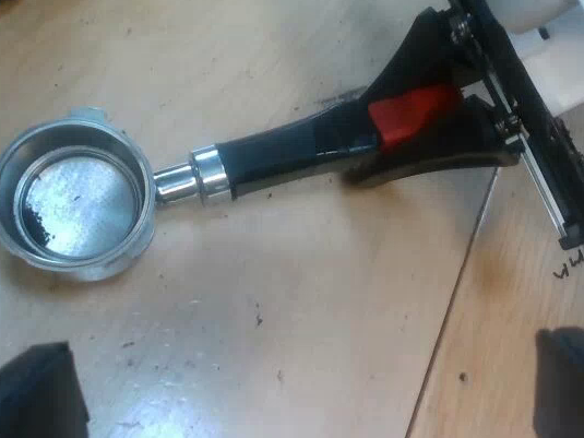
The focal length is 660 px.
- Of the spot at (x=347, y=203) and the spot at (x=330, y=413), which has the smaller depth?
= spot at (x=330, y=413)
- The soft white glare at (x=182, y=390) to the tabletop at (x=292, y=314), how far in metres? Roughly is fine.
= 0.06
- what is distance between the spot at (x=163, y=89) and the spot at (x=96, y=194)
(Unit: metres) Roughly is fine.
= 0.07
